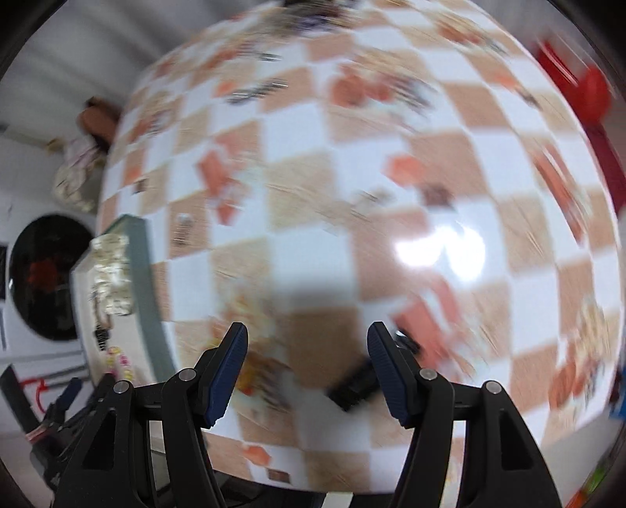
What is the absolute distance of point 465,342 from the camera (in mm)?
147

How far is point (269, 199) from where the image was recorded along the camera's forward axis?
201mm

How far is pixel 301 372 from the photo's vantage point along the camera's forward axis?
182mm

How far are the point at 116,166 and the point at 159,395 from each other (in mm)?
420

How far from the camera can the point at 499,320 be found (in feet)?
0.459

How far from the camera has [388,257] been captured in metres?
0.170

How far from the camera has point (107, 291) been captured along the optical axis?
0.715 ft

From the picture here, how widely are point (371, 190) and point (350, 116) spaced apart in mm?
78

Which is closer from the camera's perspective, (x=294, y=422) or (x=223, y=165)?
(x=294, y=422)

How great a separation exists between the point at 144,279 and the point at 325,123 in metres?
0.245

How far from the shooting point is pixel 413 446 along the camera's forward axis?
0.046m

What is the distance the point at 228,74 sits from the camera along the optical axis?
0.778 ft

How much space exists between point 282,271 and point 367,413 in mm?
137

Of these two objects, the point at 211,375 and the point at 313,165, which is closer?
the point at 211,375

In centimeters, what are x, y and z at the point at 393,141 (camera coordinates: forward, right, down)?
(17.4, 7.3, -10.6)

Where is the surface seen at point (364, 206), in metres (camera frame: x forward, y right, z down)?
(0.178, 0.044, -0.046)

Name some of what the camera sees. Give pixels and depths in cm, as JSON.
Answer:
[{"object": "checkered orange-and-white tablecloth", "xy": [352, 195], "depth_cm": 18.1}, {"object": "blurred black clip", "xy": [354, 385], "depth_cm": 16.6}]

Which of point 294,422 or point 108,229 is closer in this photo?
point 294,422
